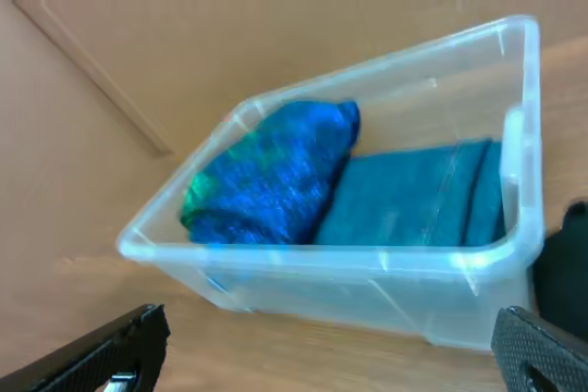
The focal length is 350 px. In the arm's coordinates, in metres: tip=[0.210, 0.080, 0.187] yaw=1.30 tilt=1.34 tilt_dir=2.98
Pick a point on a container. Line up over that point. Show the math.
Container: pixel (445, 92)
Where the gripper would land: below the image
Gap right in the image ≈ 0.082 m
Gap up in the image ≈ 0.321 m
Image right, in the arm's axes = (cos(yaw), sin(yaw)) = (cos(1.30), sin(1.30)) = (0.267, 0.964)
Image up, in the arm's axes = (-sin(yaw), cos(yaw)) = (-0.964, 0.267)
Move = gap right × image right + gap up × image up = 0.082 × (0.267, 0.964) + 0.321 × (-0.964, 0.267) = (-0.288, 0.165) m
New position = tip + move = (0.210, 0.080) + (-0.288, 0.165) = (-0.078, 0.245) m
Distance to move = √((-0.288)² + 0.165²) = 0.332 m
Lined up already (within 0.02 m)? 0.332 ≥ 0.02, so no
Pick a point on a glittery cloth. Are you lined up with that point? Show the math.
Glittery cloth: pixel (257, 195)
Where the gripper would land: below the image
Gap right in the image ≈ -0.125 m
Gap up in the image ≈ 0.219 m
Image right, in the arm's axes = (cos(yaw), sin(yaw)) = (cos(1.30), sin(1.30)) = (0.267, 0.964)
Image up, in the arm's axes = (-sin(yaw), cos(yaw)) = (-0.964, 0.267)
Move = gap right × image right + gap up × image up = -0.125 × (0.267, 0.964) + 0.219 × (-0.964, 0.267) = (-0.244, -0.062) m
New position = tip + move = (0.210, 0.080) + (-0.244, -0.062) = (-0.034, 0.018) m
Distance to move = √((-0.244)² + (-0.062)²) = 0.252 m
Lined up (within 0.02 m)? 0.252 ≥ 0.02, so no
